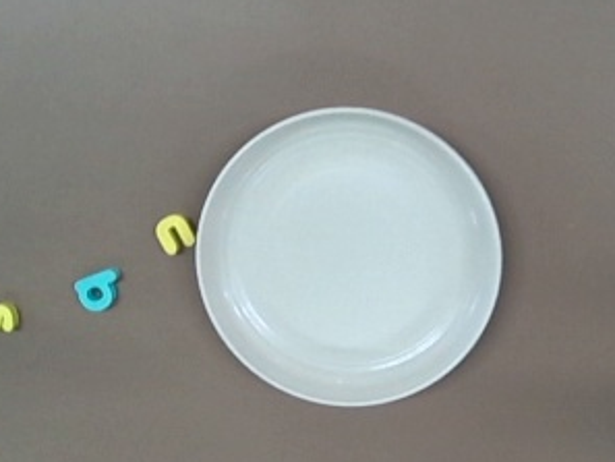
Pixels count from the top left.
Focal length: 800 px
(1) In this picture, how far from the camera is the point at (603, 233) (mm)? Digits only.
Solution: 516
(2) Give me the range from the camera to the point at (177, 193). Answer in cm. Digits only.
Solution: 55.6
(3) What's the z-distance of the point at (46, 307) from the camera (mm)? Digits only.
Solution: 587
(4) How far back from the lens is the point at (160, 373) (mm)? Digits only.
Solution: 584
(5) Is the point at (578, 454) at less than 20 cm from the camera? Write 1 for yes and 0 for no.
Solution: 0
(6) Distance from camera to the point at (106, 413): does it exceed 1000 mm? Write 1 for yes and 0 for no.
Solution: 0
